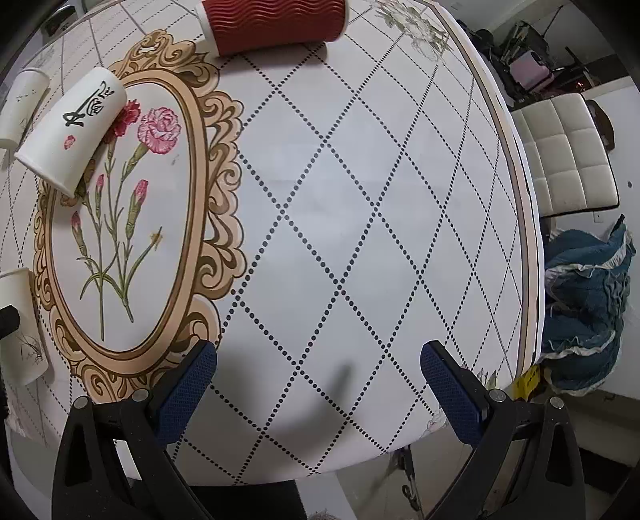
which is nearer, the point at x=304, y=423 or the point at x=159, y=164
That's the point at x=159, y=164.
which is nearer, the point at x=379, y=413 or the point at x=215, y=304
That's the point at x=215, y=304.
which is nearer, the point at x=287, y=152 or the point at x=449, y=465
That's the point at x=287, y=152.
Estimate depth: the point at x=299, y=151. Round it.
The depth is 16 centimetres.
How far is the point at x=299, y=151 away from the point at x=449, y=465? Round it.
Roughly 186 centimetres.
